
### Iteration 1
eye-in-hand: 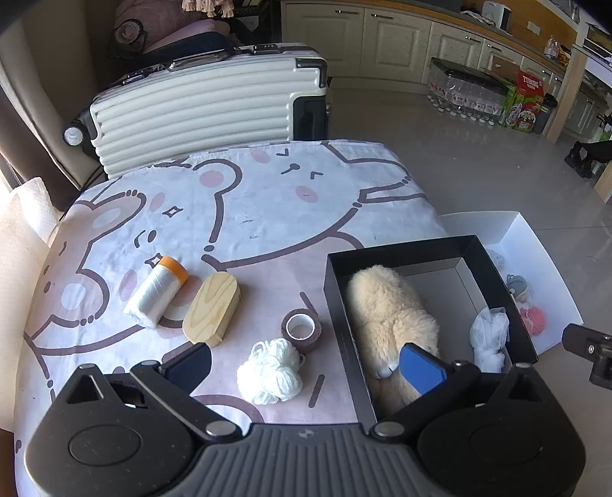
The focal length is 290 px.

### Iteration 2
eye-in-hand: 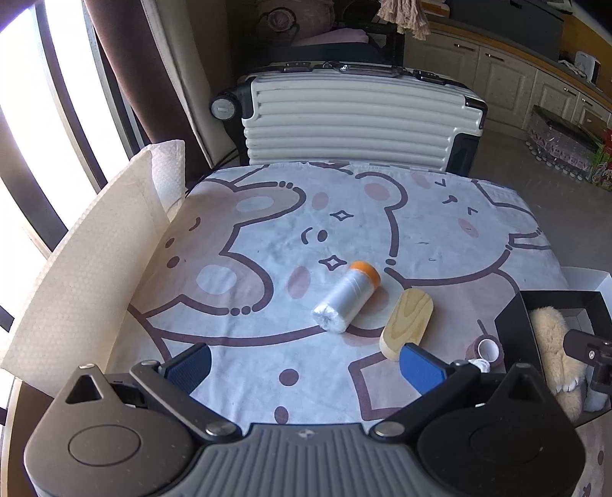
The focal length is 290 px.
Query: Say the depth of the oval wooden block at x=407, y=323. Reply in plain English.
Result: Around 307 mm.
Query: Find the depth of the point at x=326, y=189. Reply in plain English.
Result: Estimated at 495 mm.
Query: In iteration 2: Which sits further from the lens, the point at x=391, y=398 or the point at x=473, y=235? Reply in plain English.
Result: The point at x=473, y=235 is farther.
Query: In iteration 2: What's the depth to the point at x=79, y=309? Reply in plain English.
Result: The point at x=79, y=309 sits about 277 mm away.
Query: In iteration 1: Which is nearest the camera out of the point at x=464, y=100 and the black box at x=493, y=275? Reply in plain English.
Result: The black box at x=493, y=275 sits closer.
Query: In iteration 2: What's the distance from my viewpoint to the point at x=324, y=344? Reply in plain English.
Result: It's 323 mm away.
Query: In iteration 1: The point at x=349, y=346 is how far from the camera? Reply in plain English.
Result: Roughly 260 mm.
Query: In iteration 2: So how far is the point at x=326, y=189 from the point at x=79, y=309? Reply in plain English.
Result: Around 438 mm.
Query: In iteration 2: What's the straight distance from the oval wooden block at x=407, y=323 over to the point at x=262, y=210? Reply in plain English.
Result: Straight line: 305 mm.
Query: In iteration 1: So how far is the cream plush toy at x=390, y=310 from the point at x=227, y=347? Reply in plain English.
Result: Straight line: 180 mm.
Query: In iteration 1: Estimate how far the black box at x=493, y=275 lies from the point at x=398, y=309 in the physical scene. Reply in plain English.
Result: roughly 149 mm
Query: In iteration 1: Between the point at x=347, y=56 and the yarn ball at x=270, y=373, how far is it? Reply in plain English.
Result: Roughly 1386 mm.
